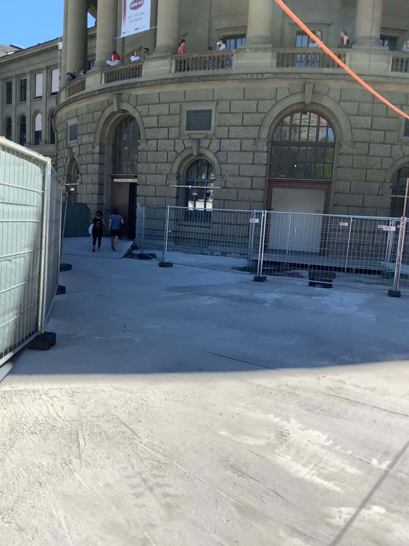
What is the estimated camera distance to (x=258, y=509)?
2.37 m

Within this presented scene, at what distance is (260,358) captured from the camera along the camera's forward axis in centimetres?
492

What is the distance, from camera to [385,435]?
132 inches

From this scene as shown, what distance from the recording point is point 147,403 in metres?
3.58

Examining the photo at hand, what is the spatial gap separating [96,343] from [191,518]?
282 cm

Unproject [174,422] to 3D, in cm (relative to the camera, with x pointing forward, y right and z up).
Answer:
(328, -22, -109)

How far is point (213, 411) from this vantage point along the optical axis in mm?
3520

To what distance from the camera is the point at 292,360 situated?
16.1 feet

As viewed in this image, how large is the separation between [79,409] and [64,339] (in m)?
1.59

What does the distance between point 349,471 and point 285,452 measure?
41 centimetres

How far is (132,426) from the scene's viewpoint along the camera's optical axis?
315 cm

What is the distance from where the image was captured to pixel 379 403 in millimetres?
3932

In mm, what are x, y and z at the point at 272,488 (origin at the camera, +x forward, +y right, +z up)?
(2561, 381, -1227)

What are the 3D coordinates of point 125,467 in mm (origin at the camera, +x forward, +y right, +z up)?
(2643, -466, -1142)

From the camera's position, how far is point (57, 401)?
3471mm

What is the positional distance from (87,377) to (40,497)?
5.82ft
